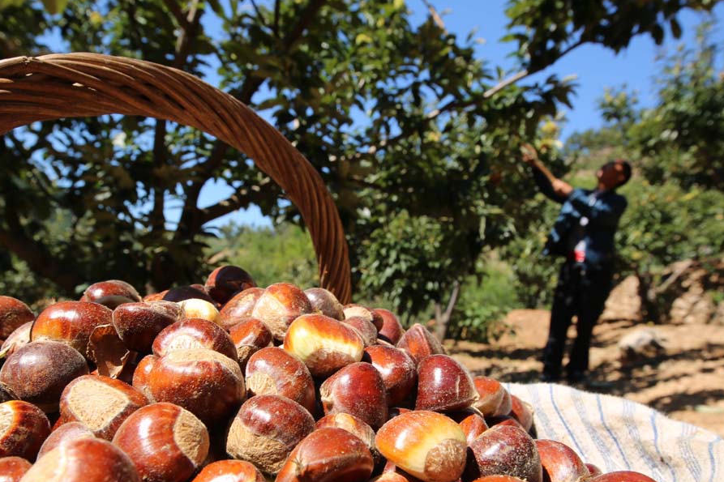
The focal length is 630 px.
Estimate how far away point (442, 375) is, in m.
1.752
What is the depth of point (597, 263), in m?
4.721
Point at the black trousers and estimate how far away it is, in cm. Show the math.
Pixel: (580, 304)
Endpoints: (557, 377), (589, 266)
Size in pixels = sqrt((589 - 557)^2 + (377 - 266)^2) = 116 px
Physical size ≈ 90.7 cm
Depth = focal length * physical size / size in pixels = 630 * 90.7 / 116 = 492.6 cm
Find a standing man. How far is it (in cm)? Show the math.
Pixel: (579, 259)
Endpoints: (571, 381), (601, 166)
Size in pixels = sqrt((601 - 571)^2 + (381 - 166)^2) = 217 px
Physical size ≈ 164.9 cm
Depth = focal length * physical size / size in pixels = 630 * 164.9 / 217 = 478.7 cm
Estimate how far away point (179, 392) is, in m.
1.582
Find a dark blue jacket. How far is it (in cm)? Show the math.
Pixel: (584, 222)
Endpoints: (533, 172), (614, 253)
Size in pixels = sqrt((614 - 533)^2 + (253 - 172)^2) = 115 px
Physical size ≈ 83.9 cm
Depth = focal length * physical size / size in pixels = 630 * 83.9 / 115 = 459.6 cm
